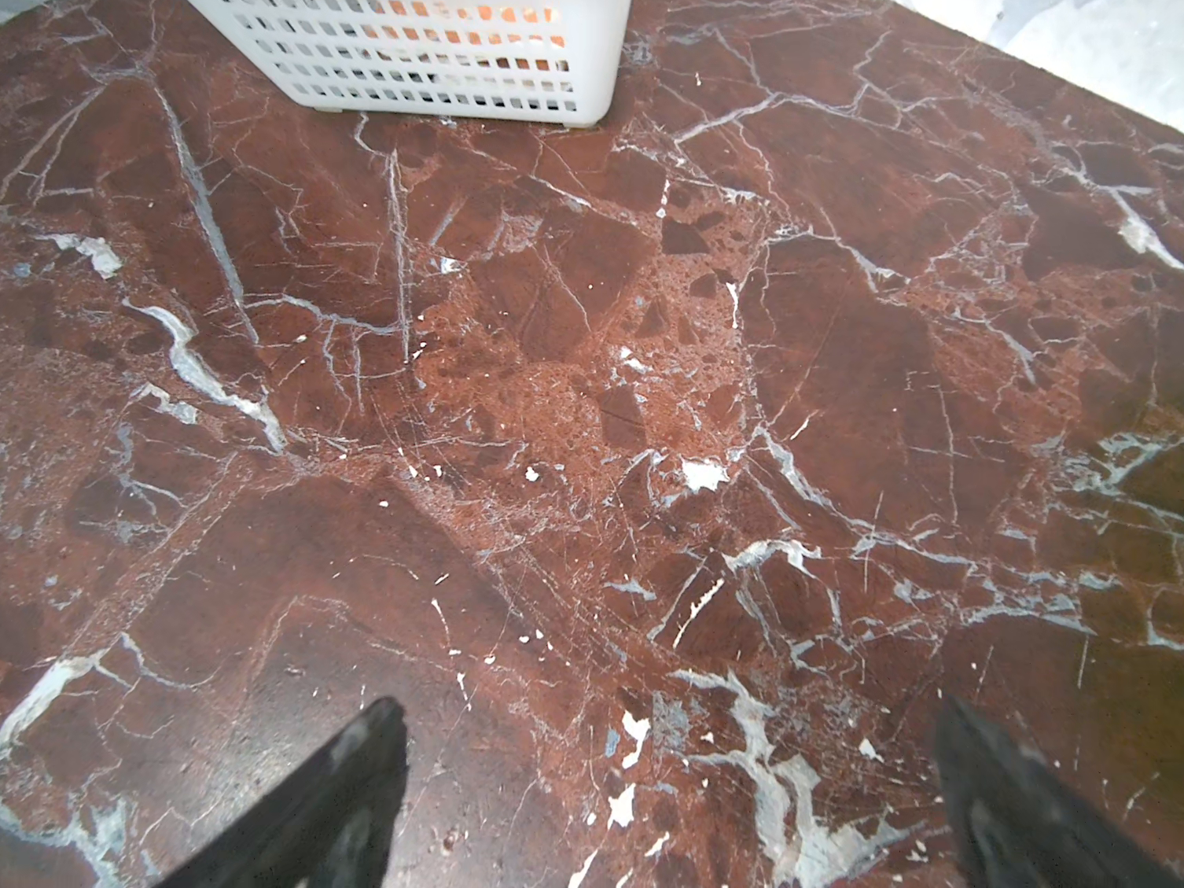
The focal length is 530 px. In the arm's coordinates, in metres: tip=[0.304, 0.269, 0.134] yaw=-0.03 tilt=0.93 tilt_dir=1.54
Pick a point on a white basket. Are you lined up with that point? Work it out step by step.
White basket: at (487, 31)
Spot straight below the gripper: (656, 713)
Error right in the picture ≈ -0.087 m
Error up in the picture ≈ 0.296 m
Picture right, in the arm's axes = (cos(yaw), sin(yaw)) = (cos(-0.03), sin(-0.03)) = (1.000, -0.030)
Picture up, in the arm's axes = (-sin(yaw), cos(yaw)) = (0.030, 1.000)
Move = error right × picture right + error up × picture up = -0.087 × (1.000, -0.030) + 0.296 × (0.030, 1.000) = (-0.078, 0.299) m
Goal = tip + move = (0.304, 0.269) + (-0.078, 0.299) = (0.226, 0.568) m
Distance to move = √((-0.078)² + 0.299²) = 0.309 m
Lined up (within 0.02 m)? 0.309 ≥ 0.02, so no
